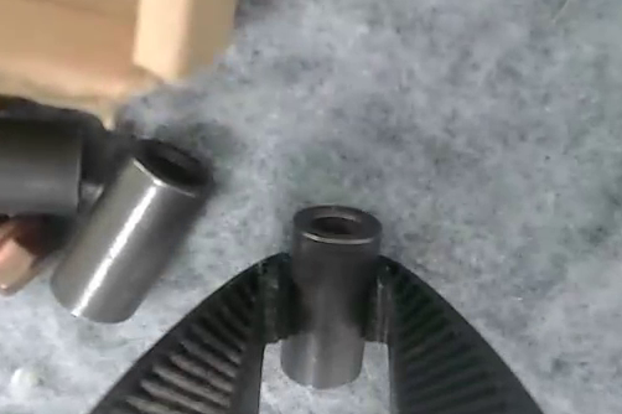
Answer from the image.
**Question:** Imagine someone sliding the grey sleeve at (x=129, y=238) over to the dark sleeve at (x=328, y=288). Right or left, in the image?
**Answer:** right

**Question:** Based on the photo, is the grey sleeve at (x=129, y=238) narrow enough to grip with fingers that open to 3 centimeters? (yes/no)
**Answer:** yes

